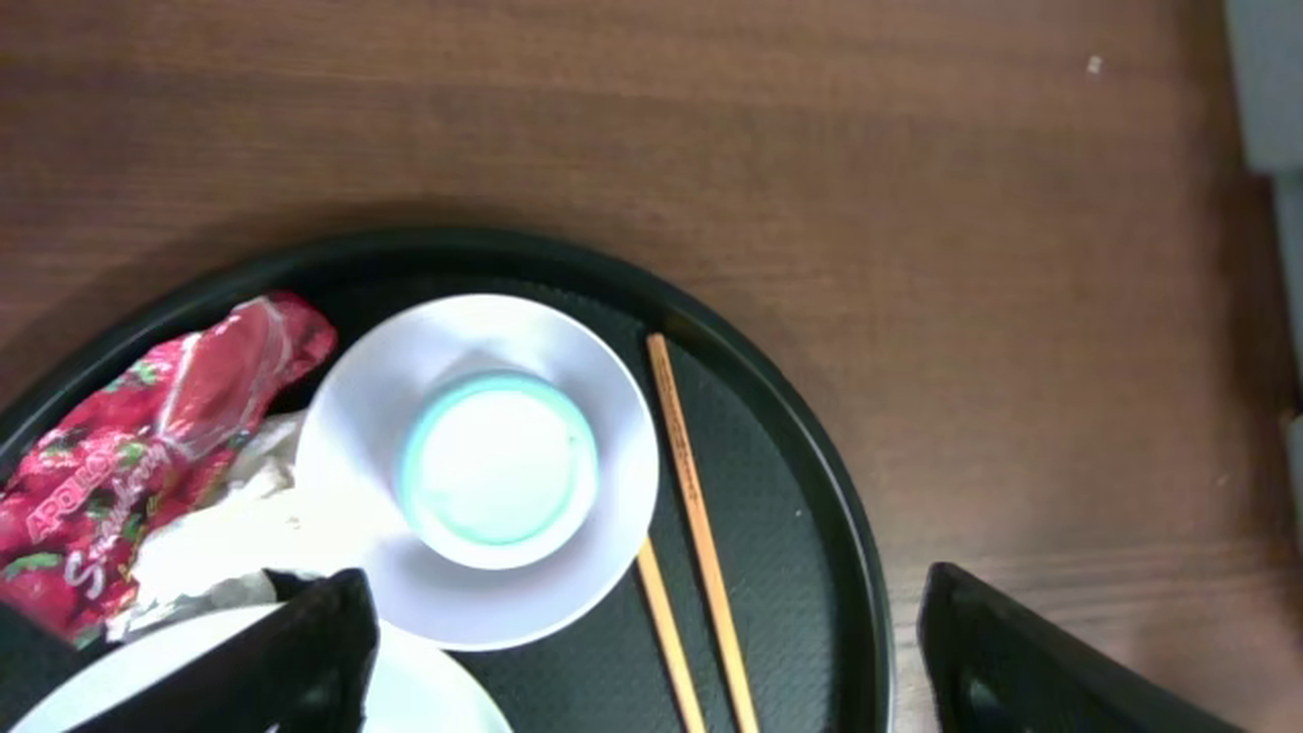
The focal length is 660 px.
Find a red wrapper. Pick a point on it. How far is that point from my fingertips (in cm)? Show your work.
Where the fingertips would meet: pixel (647, 601), depth ≈ 9.5 cm
Red wrapper: pixel (125, 467), depth ≈ 22.9 cm
Forward = object depth − fingertip depth = 22.9 − 9.5 = 13.4 cm
Right of the fingertips ≈ -18.4 cm
Down from the fingertips ≈ 0.1 cm
Straight-line distance = √(forward² + right² + down²) = √(13.4² + (-18.4)² + 0.1²) = 22.8 cm
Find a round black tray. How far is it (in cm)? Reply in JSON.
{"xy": [577, 683], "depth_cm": 27.4}
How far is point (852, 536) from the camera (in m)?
0.296
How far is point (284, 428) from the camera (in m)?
0.232
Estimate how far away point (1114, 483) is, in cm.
36.3
